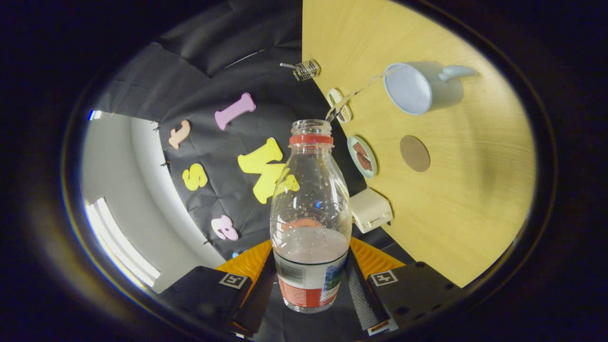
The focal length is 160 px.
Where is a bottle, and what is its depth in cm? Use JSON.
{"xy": [311, 215], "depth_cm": 9.2}
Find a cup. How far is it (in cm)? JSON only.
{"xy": [416, 99], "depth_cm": 12.8}
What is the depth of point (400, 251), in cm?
79.2
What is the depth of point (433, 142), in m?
0.217
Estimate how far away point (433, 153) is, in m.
0.233
